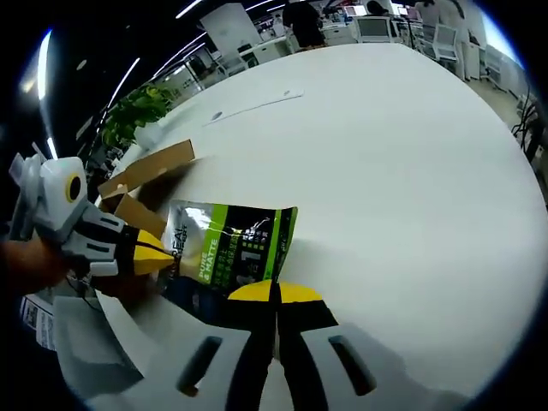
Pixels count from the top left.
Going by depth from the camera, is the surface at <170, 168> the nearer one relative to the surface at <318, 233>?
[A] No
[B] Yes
[A] No

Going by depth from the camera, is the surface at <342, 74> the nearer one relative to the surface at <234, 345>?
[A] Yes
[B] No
[B] No

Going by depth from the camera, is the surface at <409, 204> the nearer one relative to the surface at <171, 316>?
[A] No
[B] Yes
[B] Yes

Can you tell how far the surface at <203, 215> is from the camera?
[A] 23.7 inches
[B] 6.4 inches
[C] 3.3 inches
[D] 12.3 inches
[B] 6.4 inches

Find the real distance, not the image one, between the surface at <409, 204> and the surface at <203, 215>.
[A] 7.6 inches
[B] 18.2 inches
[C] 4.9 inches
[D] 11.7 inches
[A] 7.6 inches

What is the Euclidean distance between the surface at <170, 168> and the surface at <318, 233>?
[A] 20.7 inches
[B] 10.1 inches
[B] 10.1 inches

